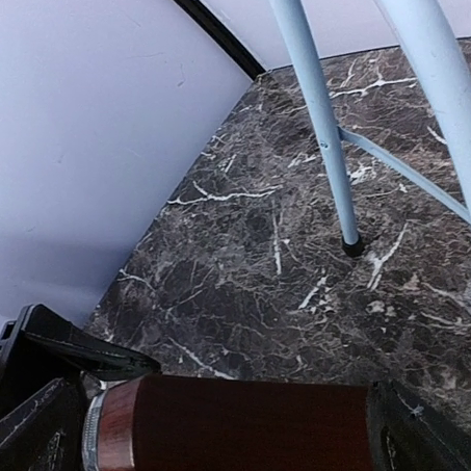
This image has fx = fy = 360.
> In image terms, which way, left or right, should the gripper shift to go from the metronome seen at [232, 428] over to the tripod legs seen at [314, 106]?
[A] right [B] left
A
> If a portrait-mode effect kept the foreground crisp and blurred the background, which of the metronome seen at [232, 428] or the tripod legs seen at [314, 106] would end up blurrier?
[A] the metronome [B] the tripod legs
B
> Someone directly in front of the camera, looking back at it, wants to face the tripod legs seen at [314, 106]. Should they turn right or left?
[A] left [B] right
A
